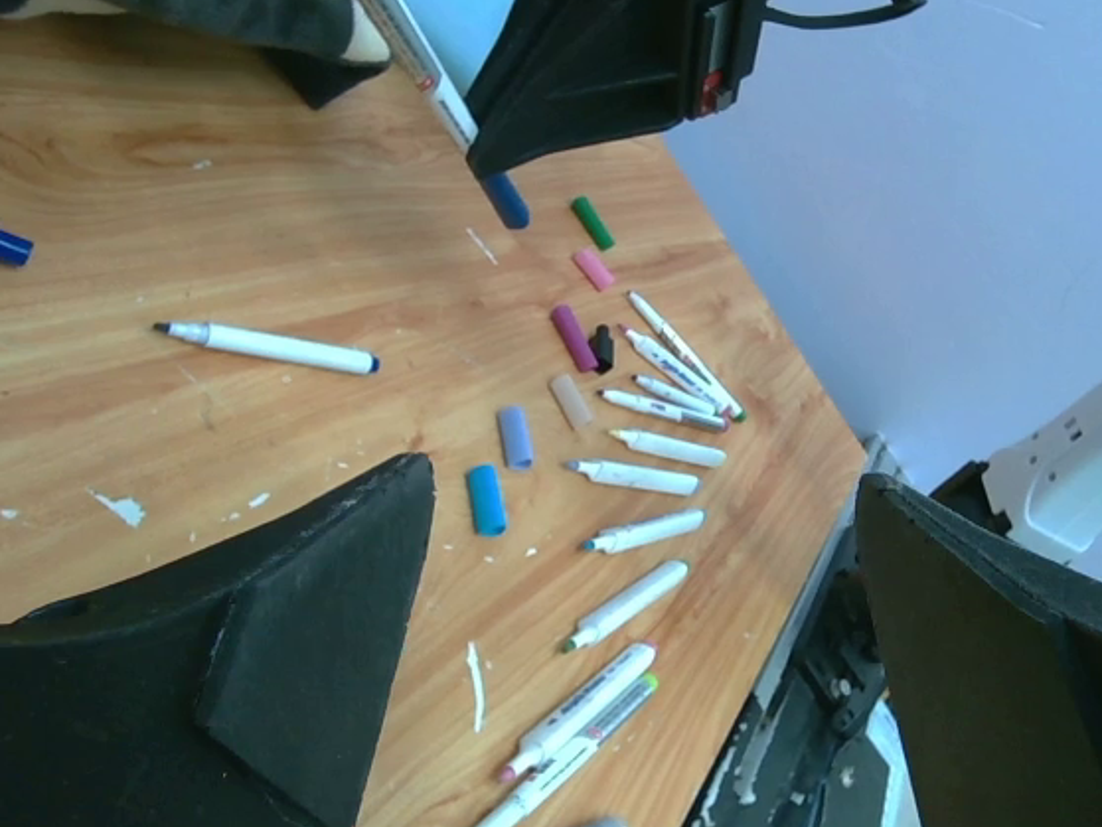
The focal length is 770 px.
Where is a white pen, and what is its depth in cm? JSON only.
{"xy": [204, 334], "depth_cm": 27.6}
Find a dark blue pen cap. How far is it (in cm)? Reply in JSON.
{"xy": [14, 249], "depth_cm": 23.8}
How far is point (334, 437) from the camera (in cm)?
30.5
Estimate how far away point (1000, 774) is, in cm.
8.6
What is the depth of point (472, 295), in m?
0.419
